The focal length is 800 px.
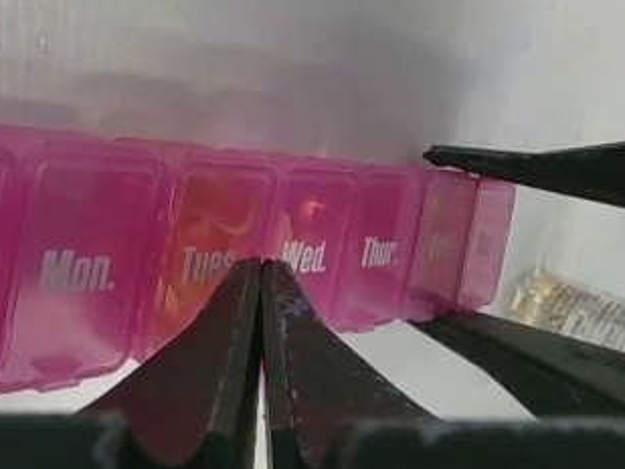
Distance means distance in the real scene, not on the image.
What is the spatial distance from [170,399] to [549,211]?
0.848 ft

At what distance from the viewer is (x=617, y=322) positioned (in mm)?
336

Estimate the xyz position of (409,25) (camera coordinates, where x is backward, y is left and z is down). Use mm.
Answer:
(-200, -24, -52)

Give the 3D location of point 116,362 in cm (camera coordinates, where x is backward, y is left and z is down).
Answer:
(-14.0, 3.5, 2.3)

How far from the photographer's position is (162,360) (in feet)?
0.32

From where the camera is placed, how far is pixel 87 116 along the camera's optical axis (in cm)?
13.7

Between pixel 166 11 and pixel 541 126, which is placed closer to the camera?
pixel 166 11

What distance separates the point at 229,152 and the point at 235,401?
0.08m

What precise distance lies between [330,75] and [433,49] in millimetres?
42

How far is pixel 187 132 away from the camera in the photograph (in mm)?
155

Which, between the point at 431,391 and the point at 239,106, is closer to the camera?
the point at 239,106

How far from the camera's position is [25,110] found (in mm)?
127

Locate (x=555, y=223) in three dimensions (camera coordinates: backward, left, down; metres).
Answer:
(-0.327, -0.096, -0.005)

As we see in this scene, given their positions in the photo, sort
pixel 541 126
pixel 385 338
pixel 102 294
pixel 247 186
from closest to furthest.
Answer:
pixel 102 294
pixel 247 186
pixel 385 338
pixel 541 126

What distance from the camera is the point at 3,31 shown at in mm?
120

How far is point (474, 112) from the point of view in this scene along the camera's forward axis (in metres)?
0.24

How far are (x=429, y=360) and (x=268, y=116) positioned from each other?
136 millimetres

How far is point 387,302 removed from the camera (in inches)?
8.48

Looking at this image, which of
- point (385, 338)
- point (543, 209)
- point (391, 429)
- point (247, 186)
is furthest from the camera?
point (543, 209)

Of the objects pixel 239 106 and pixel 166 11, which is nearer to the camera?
pixel 166 11

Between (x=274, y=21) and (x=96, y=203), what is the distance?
0.192ft

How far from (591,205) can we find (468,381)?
0.10 m

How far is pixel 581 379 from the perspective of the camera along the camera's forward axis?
0.21 metres
